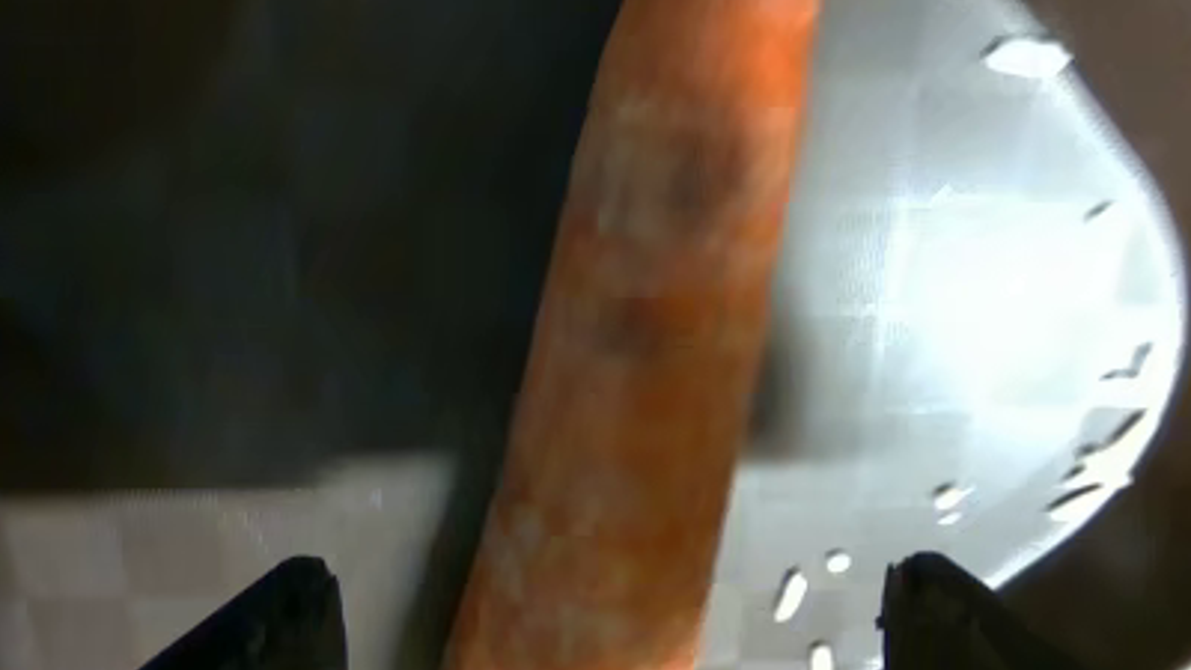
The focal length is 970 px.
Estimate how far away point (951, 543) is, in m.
0.118
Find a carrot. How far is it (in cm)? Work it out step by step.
Location: (570, 665)
Edges: (548, 272), (763, 328)
Span in pixels = sqrt((763 - 548)^2 + (328 - 272)^2) = 222 px
True span: about 2.0 cm
Distance from the camera = focal length * true span / span in pixels = 970 * 2.0 / 222 = 8.7 cm
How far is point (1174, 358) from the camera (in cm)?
11.0
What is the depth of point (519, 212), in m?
0.099
